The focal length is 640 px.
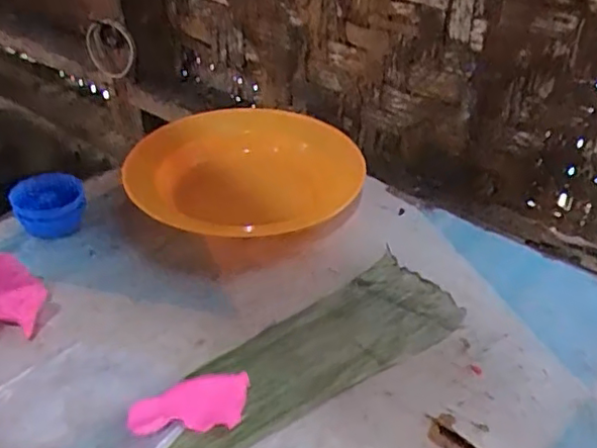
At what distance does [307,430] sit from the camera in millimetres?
411

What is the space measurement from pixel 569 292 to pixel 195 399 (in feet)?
1.021

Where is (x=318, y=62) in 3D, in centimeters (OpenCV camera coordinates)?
(2.7, -21.5, 86.0)

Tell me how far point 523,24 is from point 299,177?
284 millimetres

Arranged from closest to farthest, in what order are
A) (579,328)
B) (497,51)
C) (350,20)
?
(579,328), (497,51), (350,20)

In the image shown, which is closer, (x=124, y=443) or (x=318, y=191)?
(x=124, y=443)

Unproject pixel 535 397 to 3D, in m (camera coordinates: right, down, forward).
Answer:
(0.161, 0.118, 0.433)

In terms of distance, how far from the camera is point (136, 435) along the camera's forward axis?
0.382 m

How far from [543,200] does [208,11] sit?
21.54 inches

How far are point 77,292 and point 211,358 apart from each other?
0.433 feet

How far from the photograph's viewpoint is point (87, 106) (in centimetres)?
118.9

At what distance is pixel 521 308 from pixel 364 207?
6.73 inches

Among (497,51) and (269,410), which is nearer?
(269,410)

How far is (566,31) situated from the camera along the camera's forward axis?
64.9cm

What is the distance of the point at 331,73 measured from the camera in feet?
2.854

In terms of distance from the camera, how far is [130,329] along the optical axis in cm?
47.9

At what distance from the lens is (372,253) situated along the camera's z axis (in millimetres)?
539

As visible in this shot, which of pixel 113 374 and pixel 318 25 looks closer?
pixel 113 374

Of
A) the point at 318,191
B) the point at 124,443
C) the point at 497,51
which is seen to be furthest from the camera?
the point at 497,51

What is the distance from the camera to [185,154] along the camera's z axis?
0.647 meters

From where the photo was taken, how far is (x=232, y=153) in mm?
655

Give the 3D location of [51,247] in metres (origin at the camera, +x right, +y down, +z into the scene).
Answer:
(-0.214, 0.020, 0.547)

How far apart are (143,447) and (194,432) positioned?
0.034m
